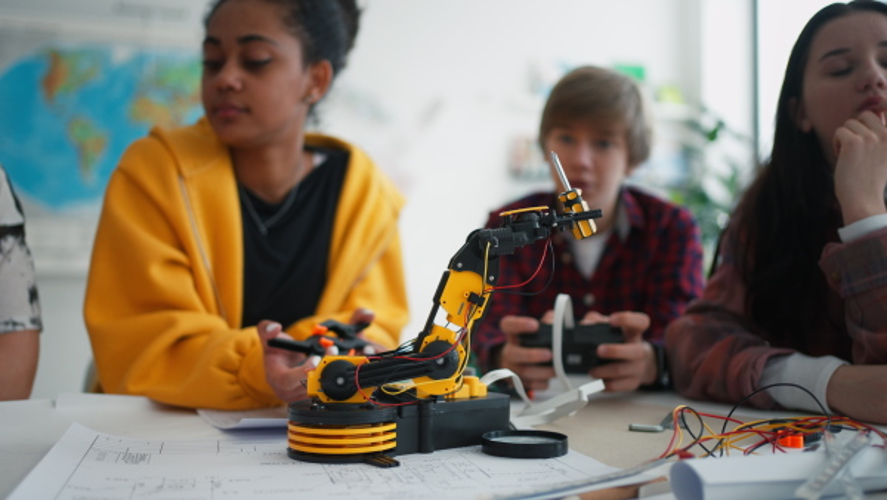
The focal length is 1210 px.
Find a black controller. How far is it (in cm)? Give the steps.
Location: (324, 339)
Edge pixels: (269, 345), (368, 324)
Size in the image = sqrt((368 - 269)^2 + (345 - 324)^2) = 101 px
Actual size: about 12.1 cm
Distance = focal length * actual size / size in the image = 1210 * 12.1 / 101 = 145.0 cm
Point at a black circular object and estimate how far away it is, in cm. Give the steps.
Location: (524, 444)
Edge pixels: (481, 443), (568, 447)
Size in the image = sqrt((568 - 481)^2 + (447 - 443)^2) = 87 px
Actual size: about 8.6 cm
Distance = focal length * actual size / size in the image = 1210 * 8.6 / 87 = 119.6 cm
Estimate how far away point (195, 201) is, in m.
1.72
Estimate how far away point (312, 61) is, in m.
1.89
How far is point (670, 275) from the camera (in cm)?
192.1
